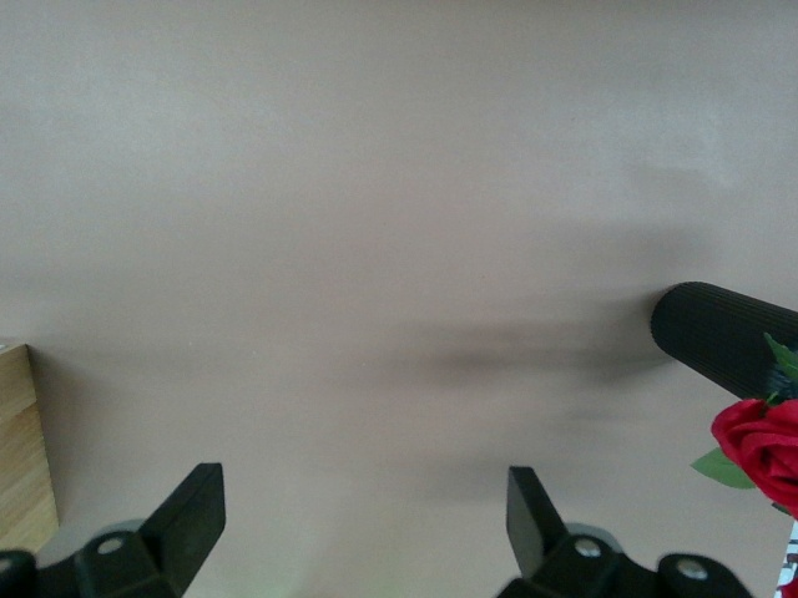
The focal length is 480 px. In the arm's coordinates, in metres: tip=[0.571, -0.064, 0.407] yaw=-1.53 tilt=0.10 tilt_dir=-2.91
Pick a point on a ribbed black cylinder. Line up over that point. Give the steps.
Ribbed black cylinder: at (711, 327)
Where the gripper would land: (383, 279)
Offset right in the image ≈ 0.325 m
Offset up in the image ≈ -0.035 m
Image right, in the arm's axes = (cos(yaw), sin(yaw)) = (cos(-1.53), sin(-1.53)) = (0.041, -0.999)
Image up, in the arm's axes = (-sin(yaw), cos(yaw)) = (0.999, 0.041)
Move = offset right * image right + offset up * image up = 0.325 * (0.041, -0.999) + (-0.035) * (0.999, 0.041) = (-0.022, -0.326) m
New position = tip + move = (0.571, -0.064) + (-0.022, -0.326) = (0.549, -0.390) m
Length of the move = sqrt((-0.022)^2 + (-0.326)^2) = 0.327 m
Lined up to begin with (within 0.02 m)? 0.327 >= 0.02, so no
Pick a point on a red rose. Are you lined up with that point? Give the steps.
Red rose: at (754, 432)
Where the gripper would land: (383, 279)
Offset right in the image ≈ 0.192 m
Offset up in the image ≈ -0.026 m
Image right, in the arm's axes = (cos(yaw), sin(yaw)) = (cos(-1.53), sin(-1.53)) = (0.041, -0.999)
Image up, in the arm's axes = (-sin(yaw), cos(yaw)) = (0.999, 0.041)
Move = offset right * image right + offset up * image up = 0.192 * (0.041, -0.999) + (-0.026) * (0.999, 0.041) = (-0.018, -0.193) m
New position = tip + move = (0.571, -0.064) + (-0.018, -0.193) = (0.553, -0.257) m
Length of the move = sqrt((-0.018)^2 + (-0.193)^2) = 0.194 m
Lined up (within 0.02 m)? 0.194 >= 0.02, so no
